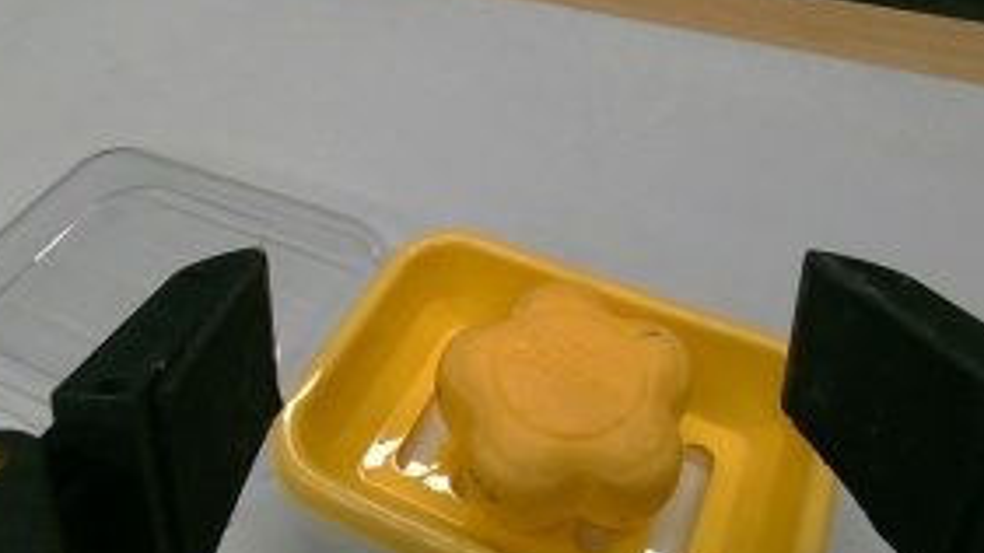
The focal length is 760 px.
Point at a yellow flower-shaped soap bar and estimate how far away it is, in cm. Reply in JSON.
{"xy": [565, 379], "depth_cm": 18.2}
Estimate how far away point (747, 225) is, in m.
0.28
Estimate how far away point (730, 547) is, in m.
0.19
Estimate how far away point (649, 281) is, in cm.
26.3
